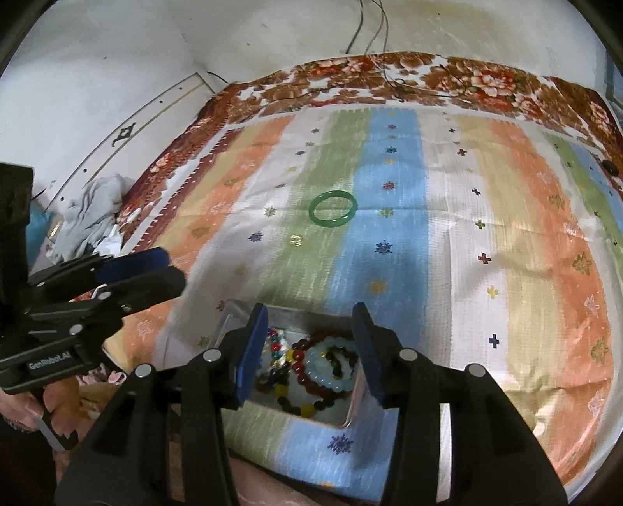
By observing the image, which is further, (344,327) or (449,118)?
(449,118)

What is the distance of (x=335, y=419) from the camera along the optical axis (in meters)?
0.189

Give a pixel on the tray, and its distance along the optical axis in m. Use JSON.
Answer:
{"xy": [352, 409], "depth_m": 0.142}

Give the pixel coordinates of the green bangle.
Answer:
[333,212]

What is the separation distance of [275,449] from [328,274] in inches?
8.54

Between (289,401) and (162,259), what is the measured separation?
18.1 centimetres

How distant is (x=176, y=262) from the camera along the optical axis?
0.375 metres

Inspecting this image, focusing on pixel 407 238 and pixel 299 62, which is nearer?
pixel 407 238

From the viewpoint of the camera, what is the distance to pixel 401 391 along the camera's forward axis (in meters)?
0.063

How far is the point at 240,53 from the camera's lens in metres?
0.862

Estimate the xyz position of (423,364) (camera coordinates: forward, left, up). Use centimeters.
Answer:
(7.0, -3.9, -3.9)

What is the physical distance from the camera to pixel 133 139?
0.728 metres

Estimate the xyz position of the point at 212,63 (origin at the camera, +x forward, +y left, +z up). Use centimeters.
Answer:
(91.8, 54.1, 103.2)

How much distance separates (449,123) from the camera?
436mm

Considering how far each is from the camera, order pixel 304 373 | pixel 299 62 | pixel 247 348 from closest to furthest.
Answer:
pixel 247 348 < pixel 304 373 < pixel 299 62

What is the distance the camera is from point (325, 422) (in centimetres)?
18.0

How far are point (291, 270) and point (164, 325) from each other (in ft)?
0.687

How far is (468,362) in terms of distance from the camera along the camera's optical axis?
17.3cm

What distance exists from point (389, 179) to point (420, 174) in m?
0.054
